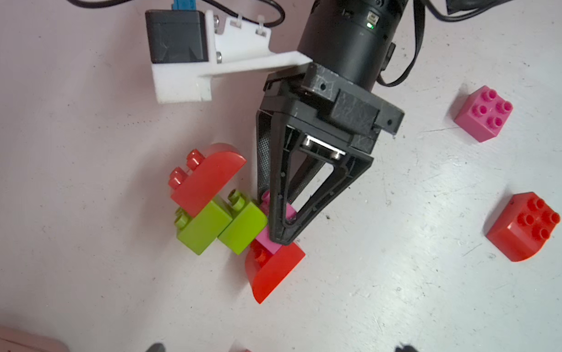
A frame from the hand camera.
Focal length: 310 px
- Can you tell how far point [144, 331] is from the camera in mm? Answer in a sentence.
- It's about 232 millimetres away.
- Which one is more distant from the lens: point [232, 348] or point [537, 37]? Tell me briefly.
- Point [537, 37], I'd say.
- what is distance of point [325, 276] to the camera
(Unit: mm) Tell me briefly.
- 252 millimetres or so.
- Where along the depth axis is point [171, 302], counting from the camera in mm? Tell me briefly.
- 238 millimetres, roughly.
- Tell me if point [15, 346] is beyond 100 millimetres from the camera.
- yep
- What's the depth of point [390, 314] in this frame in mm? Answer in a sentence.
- Its depth is about 252 millimetres.
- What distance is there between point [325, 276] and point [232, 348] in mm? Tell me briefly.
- Looks like 91 millimetres.
